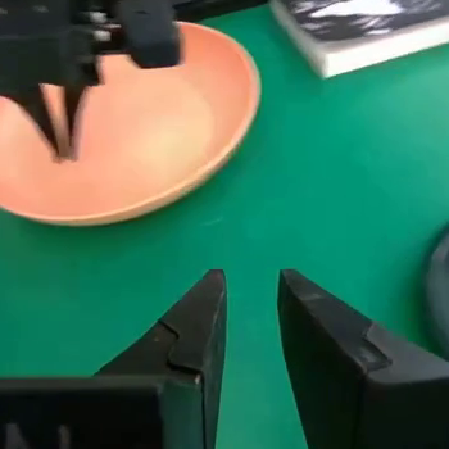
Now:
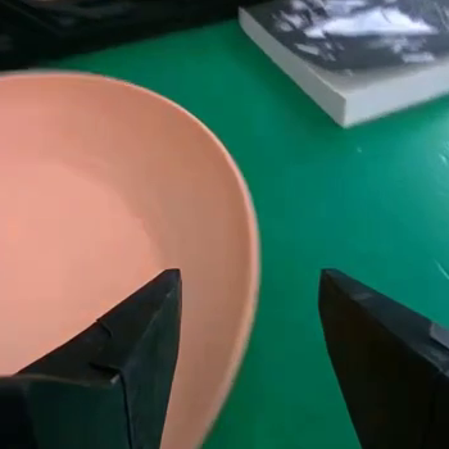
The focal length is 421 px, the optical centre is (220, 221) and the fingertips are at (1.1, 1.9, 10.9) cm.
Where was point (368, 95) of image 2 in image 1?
[344, 56]
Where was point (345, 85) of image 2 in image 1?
[330, 49]
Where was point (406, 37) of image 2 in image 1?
[380, 16]
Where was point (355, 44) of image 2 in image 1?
[343, 21]
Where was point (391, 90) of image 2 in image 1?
[360, 53]
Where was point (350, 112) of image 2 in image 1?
[330, 68]
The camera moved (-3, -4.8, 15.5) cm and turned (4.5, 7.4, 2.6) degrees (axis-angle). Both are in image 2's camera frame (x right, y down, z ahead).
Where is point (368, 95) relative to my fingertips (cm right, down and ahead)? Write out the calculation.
Same point in image 1: (344, 56)
Lens distortion: small
With the camera's turn undone = (344, 56) rotated by (-4.5, -7.4, -2.6) degrees = (278, 93)
Disparity in x = 278 - 368 = -90 px
Pixels from centre = 278 - 220 = 58 px
Depth = (focal length · move right - pixels from centre · move ahead) / disparity = (421 · (-3) - 58 · 15.5) / (-90) = (-1263 - 899) / (-90) = -2162 / (-90) = 24.0 cm
Right of the camera = (x - centre x) · depth / focal length = (368 - 220) · 24.0 / 421 = 8.4 cm
Down from the camera = (y - centre y) · depth / focal length = (95 - 221) · 24.0 / 421 = -7.2 cm
Offset = (right, down, depth) - fingertips = (8.4, -7.2, 24.0) - (1.1, 1.9, 10.9) = (7.3, -9.1, 13.1) cm
Between the fingers? no
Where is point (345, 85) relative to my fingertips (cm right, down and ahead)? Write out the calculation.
Same point in image 1: (330, 49)
Lens distortion: small
With the camera's turn undone = (330, 49) rotated by (-4.5, -7.4, -2.6) degrees = (265, 87)
Disparity in x = 265 - 345 = -80 px
Pixels from centre = 265 - 220 = 45 px
Depth = (focal length · move right - pixels from centre · move ahead) / disparity = (421 · (-3) - 45 · 15.5) / (-80) = (-1263 - 697.5) / (-80) = -1960.5 / (-80) = 24.5 cm
Right of the camera ≈ 7.4 cm
Down from the camera ≈ -8.0 cm
Offset = (right, down, depth) - fingertips = (7.4, -8.0, 24.5) - (1.1, 1.9, 10.9) = (6.3, -9.9, 13.6) cm
Between the fingers? no
